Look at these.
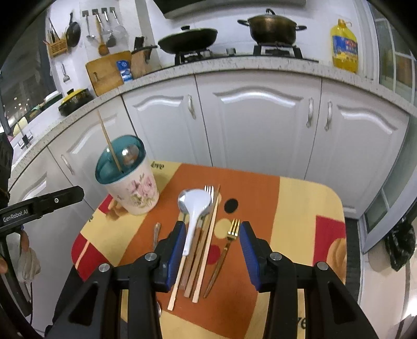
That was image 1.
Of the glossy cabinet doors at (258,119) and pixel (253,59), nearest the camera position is pixel (253,59).
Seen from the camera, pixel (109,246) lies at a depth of 11.1 inches.
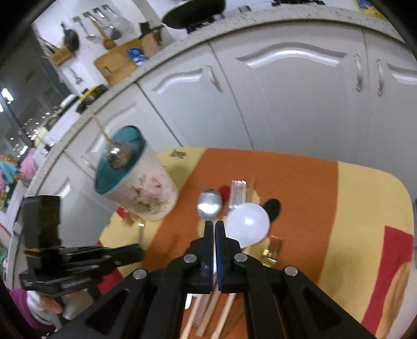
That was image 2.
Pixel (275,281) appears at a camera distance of 2.6 inches.
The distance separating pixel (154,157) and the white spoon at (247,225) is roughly 6.8 inches.
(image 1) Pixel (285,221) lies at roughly 10.5 inches from the camera.
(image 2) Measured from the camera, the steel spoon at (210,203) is 9.1 inches away.
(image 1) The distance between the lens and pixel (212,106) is 22.3 inches.
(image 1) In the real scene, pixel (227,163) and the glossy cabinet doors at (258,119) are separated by 10.8 inches, point to point.
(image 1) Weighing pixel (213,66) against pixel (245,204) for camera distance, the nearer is pixel (245,204).
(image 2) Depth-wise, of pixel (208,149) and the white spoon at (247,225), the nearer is the white spoon at (247,225).
